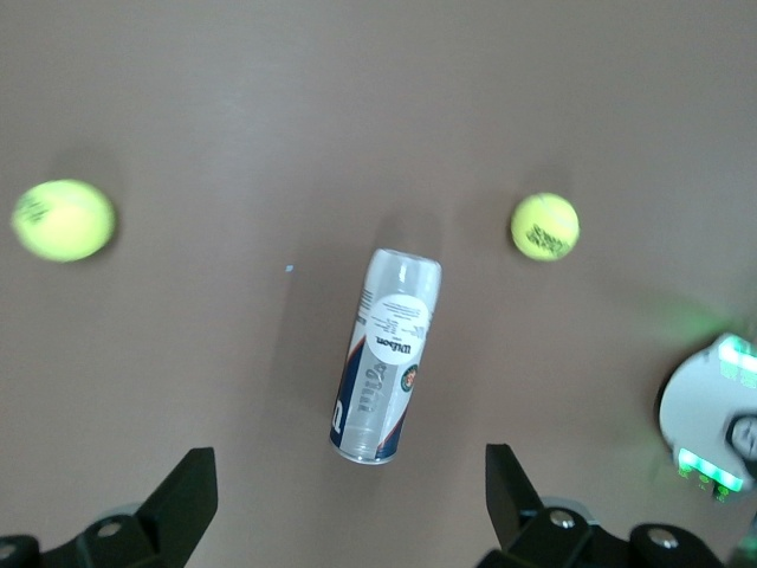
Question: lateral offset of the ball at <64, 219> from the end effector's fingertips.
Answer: Left by 246 mm.

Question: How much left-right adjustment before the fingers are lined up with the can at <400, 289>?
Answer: Right by 32 mm.

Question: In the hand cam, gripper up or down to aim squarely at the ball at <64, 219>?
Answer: Up.

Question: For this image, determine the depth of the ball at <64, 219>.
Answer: Approx. 371 mm.

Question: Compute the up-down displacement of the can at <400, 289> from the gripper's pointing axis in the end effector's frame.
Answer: Up by 24 mm.

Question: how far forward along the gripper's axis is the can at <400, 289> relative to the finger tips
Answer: Approx. 282 mm.

